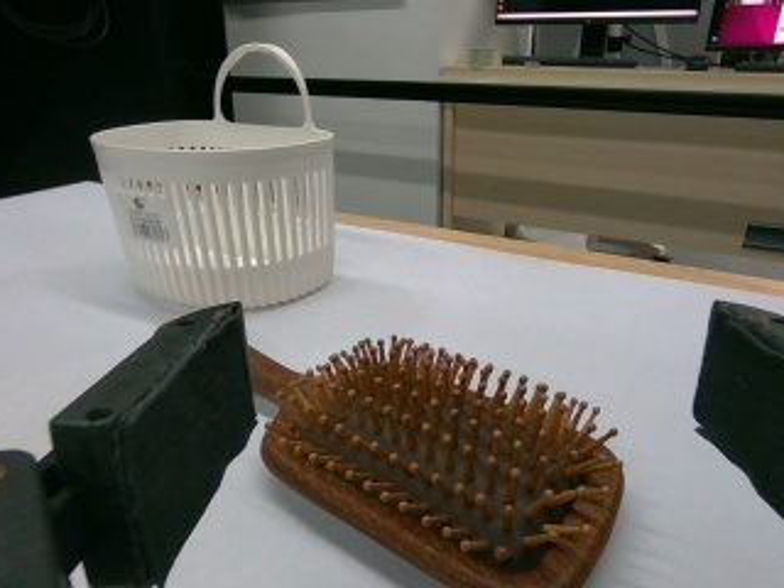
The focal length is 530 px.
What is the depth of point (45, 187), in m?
1.38
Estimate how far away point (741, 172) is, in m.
1.23
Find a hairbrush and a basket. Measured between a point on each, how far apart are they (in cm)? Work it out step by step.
Hairbrush: at (459, 464), depth ≈ 16.9 cm
Basket: at (216, 184), depth ≈ 29.6 cm
Offset across the image ≈ 17.2 cm
Depth offset = 29.6 - 16.9 = 12.7 cm
Distance = √(offset across the image² + depth offset²) = √(17.2² + 12.7²) = 21.4 cm
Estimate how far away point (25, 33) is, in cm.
127.4
